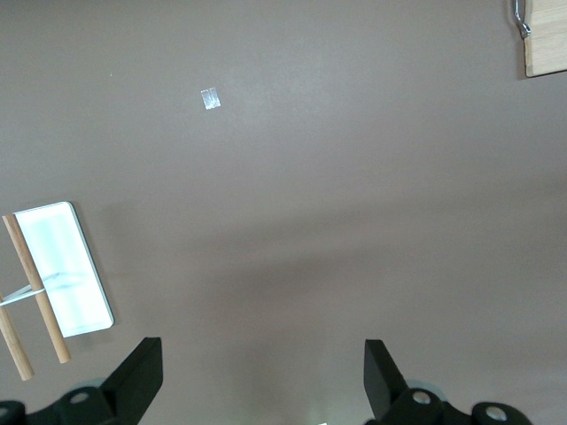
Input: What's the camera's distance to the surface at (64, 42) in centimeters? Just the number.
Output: 53.7
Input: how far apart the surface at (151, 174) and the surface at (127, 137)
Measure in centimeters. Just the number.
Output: 7.1
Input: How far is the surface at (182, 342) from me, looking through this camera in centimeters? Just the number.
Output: 63.7
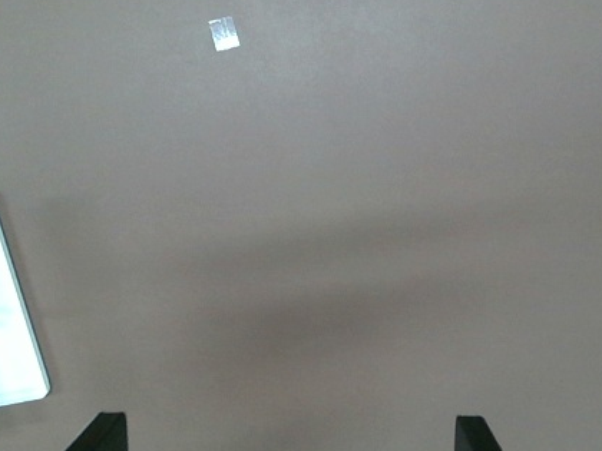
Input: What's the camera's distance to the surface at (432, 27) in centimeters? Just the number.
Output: 55.2
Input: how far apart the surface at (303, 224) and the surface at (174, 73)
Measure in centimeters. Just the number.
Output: 20.3
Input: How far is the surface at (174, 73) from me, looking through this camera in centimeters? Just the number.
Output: 56.9
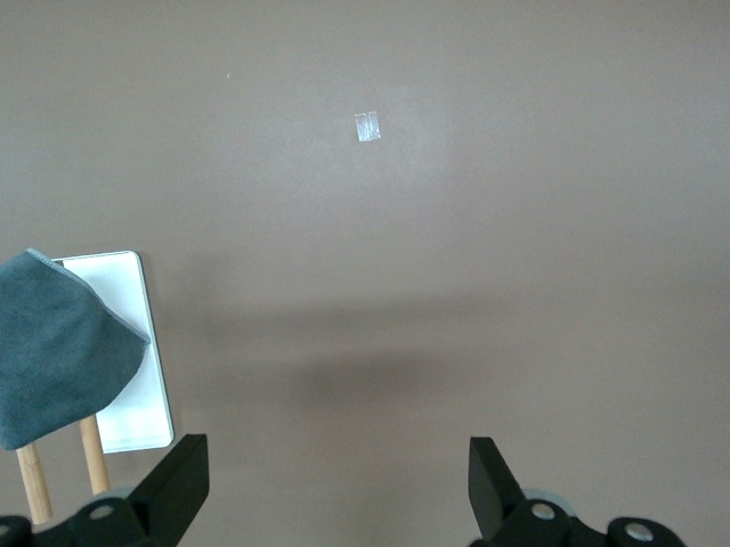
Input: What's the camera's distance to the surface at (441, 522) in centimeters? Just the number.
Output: 55.7
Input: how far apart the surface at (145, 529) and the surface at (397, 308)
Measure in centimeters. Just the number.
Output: 42.1
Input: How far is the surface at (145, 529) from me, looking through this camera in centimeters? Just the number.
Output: 10.8
